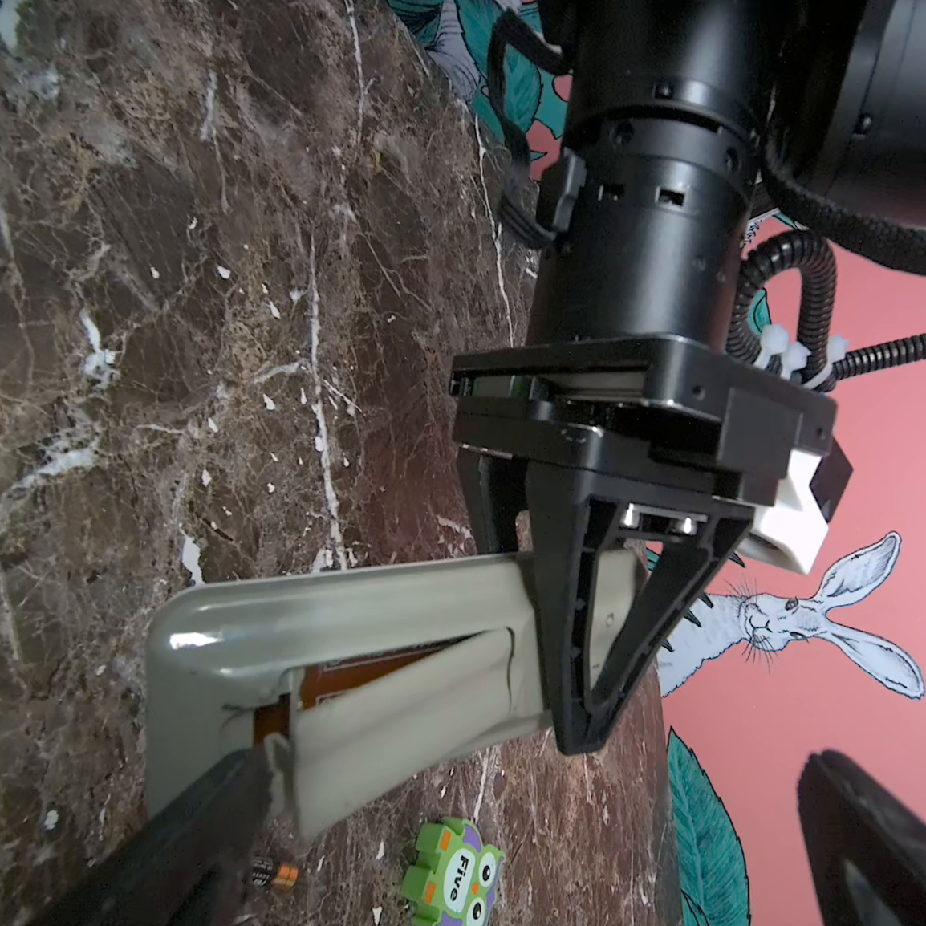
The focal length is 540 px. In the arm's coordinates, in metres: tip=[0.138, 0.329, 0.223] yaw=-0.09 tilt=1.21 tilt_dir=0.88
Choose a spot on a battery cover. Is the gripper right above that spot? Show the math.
Battery cover: pixel (402, 723)
Spot straight below the gripper: (369, 772)
Error right in the picture ≈ 0.005 m
Error up in the picture ≈ 0.010 m
Picture right, in the arm's axes = (cos(yaw), sin(yaw)) = (cos(-0.09), sin(-0.09)) = (0.996, -0.090)
Picture up, in the arm's axes = (-sin(yaw), cos(yaw)) = (0.090, 0.996)
Move = error right × picture right + error up × picture up = 0.005 × (0.996, -0.090) + 0.010 × (0.090, 0.996) = (0.006, 0.010) m
Target = tip + move = (0.138, 0.329) + (0.006, 0.010) = (0.144, 0.339) m
Length of the move = √(0.006² + 0.010²) = 0.012 m
Lined up (within 0.02 m)? 0.012 < 0.02, so yes
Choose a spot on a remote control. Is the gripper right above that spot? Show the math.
Remote control: pixel (351, 631)
Spot straight below the gripper: (369, 772)
Error right in the picture ≈ -0.010 m
Error up in the picture ≈ 0.026 m
Picture right, in the arm's axes = (cos(yaw), sin(yaw)) = (cos(-0.09), sin(-0.09)) = (0.996, -0.090)
Picture up, in the arm's axes = (-sin(yaw), cos(yaw)) = (0.090, 0.996)
Move = error right × picture right + error up × picture up = -0.010 × (0.996, -0.090) + 0.026 × (0.090, 0.996) = (-0.008, 0.027) m
Target = tip + move = (0.138, 0.329) + (-0.008, 0.027) = (0.130, 0.356) m
Length of the move = √((-0.008)² + 0.027²) = 0.028 m
Lined up (within 0.02 m)? 0.028 ≥ 0.02, so no
